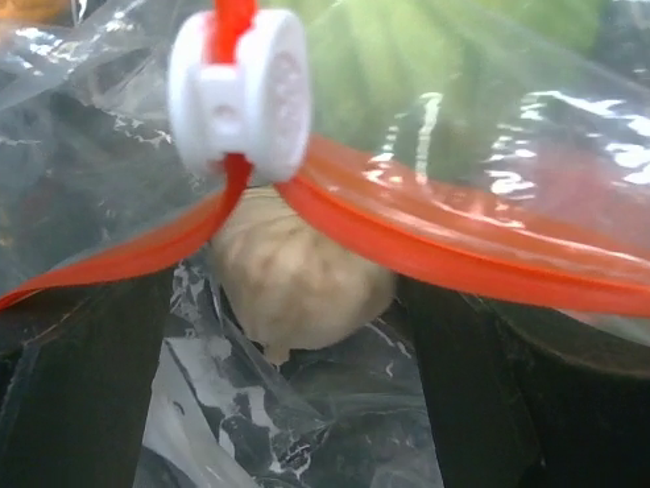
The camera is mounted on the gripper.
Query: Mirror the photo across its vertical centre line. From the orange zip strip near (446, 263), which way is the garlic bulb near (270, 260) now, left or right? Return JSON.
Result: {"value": "right"}
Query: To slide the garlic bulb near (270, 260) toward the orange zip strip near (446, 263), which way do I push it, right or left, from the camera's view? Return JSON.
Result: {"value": "right"}
